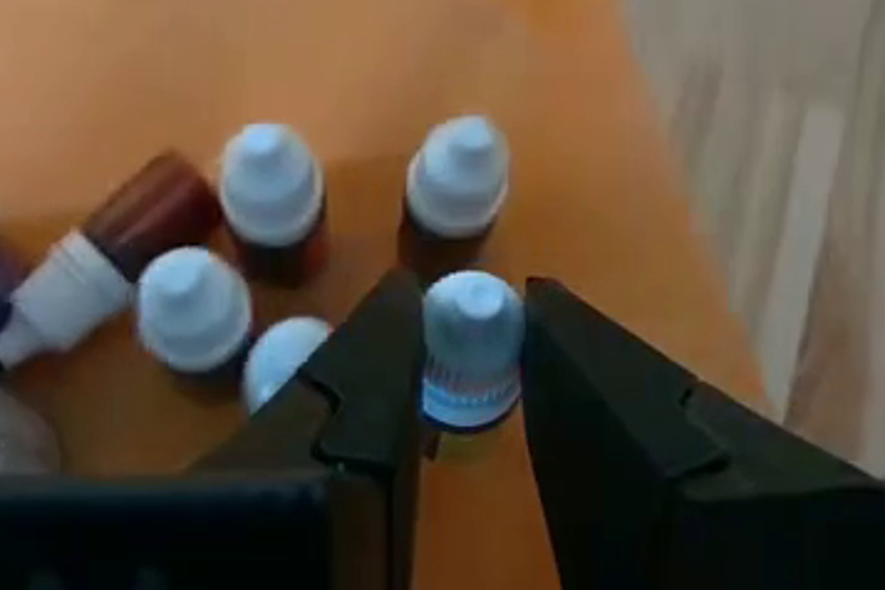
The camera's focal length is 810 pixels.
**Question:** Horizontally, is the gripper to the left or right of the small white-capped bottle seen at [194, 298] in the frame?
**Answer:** right

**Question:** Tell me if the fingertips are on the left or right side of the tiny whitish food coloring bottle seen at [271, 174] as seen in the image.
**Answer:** right

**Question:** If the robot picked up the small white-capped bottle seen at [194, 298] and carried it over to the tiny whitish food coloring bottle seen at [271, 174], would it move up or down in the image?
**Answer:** up

